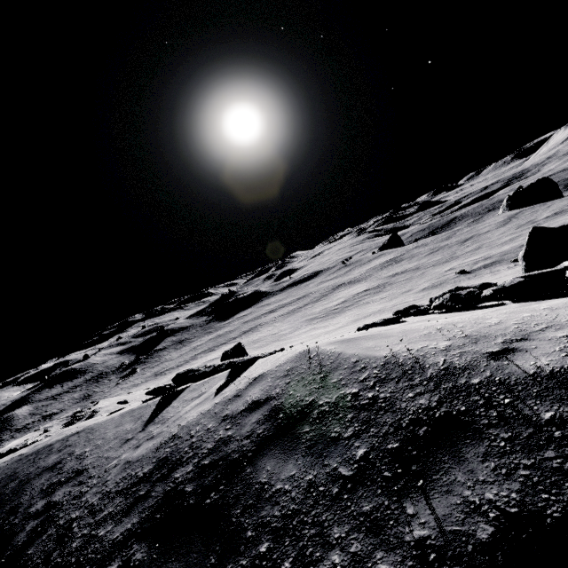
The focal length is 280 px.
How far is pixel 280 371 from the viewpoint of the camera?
19.6 feet

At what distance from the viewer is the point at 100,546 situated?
4.15 m

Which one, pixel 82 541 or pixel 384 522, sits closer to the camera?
pixel 384 522

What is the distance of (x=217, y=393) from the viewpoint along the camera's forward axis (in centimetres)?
741

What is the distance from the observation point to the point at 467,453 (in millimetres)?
2584

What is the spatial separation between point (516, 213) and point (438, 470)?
89.0m

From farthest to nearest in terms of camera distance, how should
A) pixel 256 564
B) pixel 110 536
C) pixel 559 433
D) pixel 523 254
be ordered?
pixel 523 254 > pixel 110 536 > pixel 256 564 > pixel 559 433

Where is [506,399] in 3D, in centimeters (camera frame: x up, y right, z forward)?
(-107, 206, 263)

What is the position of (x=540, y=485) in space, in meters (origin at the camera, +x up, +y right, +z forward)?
(-1.50, 1.91, 2.12)

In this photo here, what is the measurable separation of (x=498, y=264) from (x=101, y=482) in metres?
44.2

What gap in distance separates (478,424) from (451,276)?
1733 inches

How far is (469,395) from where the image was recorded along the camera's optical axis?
3.09 metres

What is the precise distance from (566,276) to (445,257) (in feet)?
192

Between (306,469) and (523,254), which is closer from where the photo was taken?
(306,469)

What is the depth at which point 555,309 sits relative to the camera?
4297mm

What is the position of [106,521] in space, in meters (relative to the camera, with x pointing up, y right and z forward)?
(-3.88, -2.89, 4.64)

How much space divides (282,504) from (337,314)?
43.8 metres

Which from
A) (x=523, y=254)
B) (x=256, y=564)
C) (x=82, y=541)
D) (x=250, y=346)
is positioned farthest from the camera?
(x=250, y=346)

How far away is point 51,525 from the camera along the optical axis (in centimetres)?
563

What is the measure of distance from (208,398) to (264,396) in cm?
293

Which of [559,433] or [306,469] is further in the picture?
[306,469]

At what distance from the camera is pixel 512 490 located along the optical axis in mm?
2174

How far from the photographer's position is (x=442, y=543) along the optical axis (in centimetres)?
212
